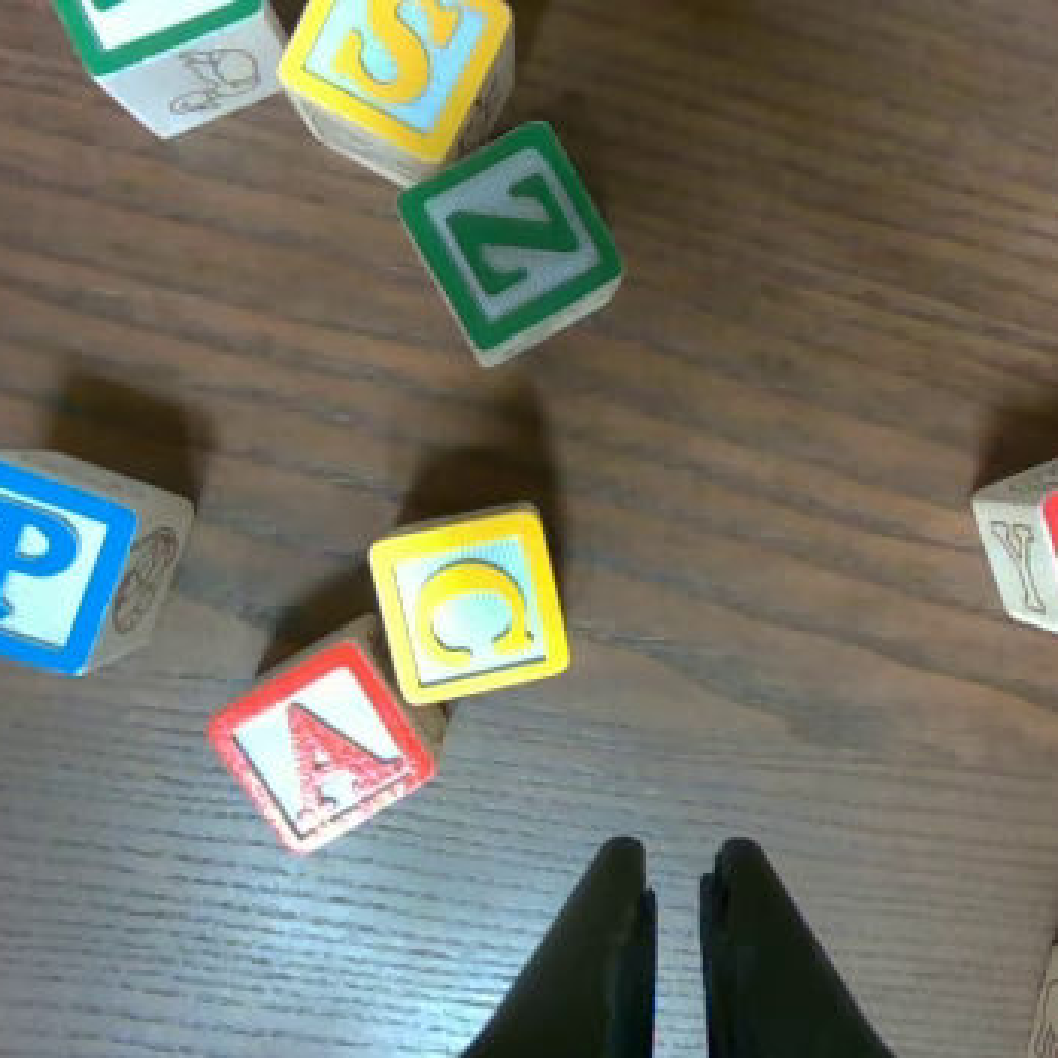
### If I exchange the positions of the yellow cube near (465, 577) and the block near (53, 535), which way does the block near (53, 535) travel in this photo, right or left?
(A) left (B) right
B

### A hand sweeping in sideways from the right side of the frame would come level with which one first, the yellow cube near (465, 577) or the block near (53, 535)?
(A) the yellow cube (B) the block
A

